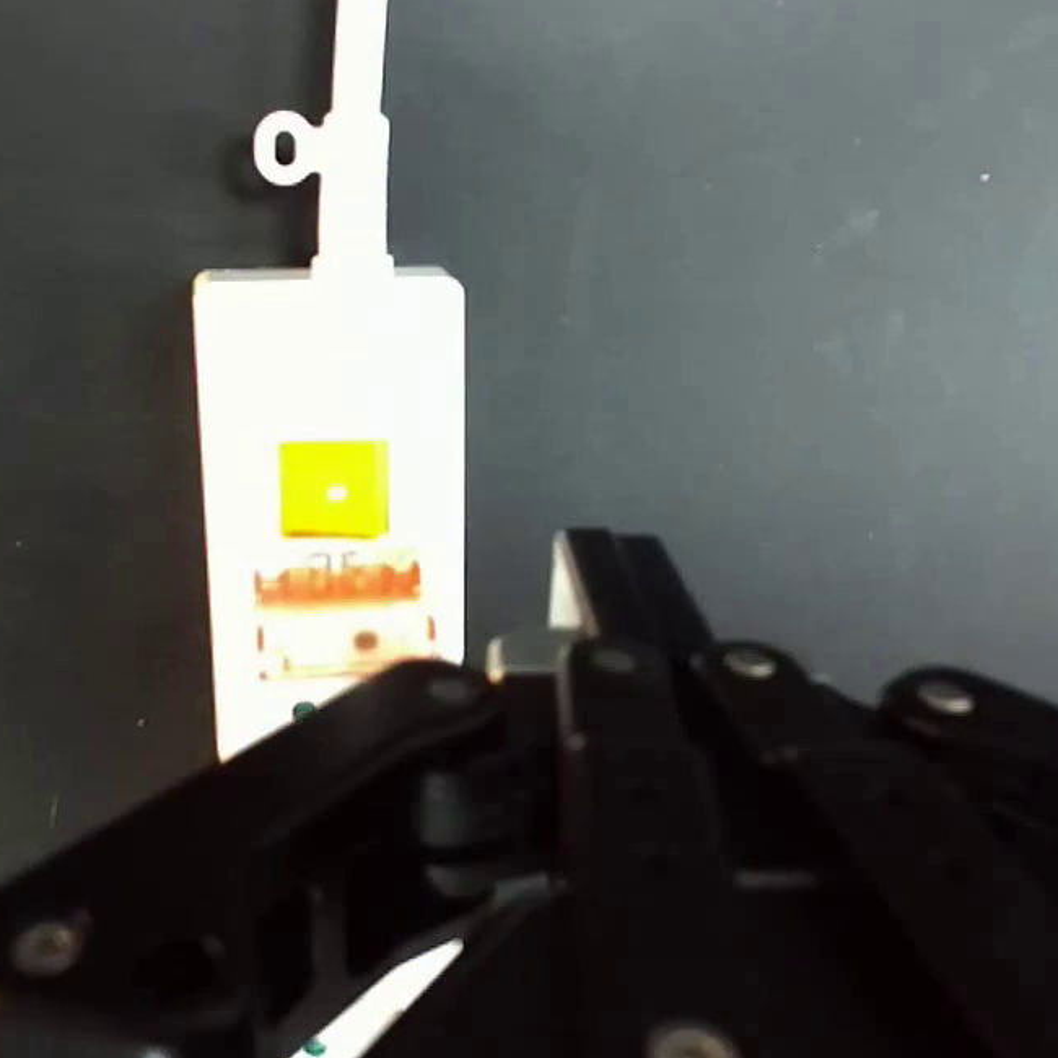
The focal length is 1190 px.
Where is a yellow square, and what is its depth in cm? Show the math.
Location: (332, 471)
Edge pixels: (280, 489), (386, 489)
Size in pixels = 386 − 280 = 106 px
Actual size ≈ 2.0 cm
Depth = focal length × actual size ÷ size in pixels = 1190 × 2.0 ÷ 106 = 22.5 cm
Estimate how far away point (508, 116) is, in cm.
25.0
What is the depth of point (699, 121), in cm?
25.5
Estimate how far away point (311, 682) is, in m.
0.24
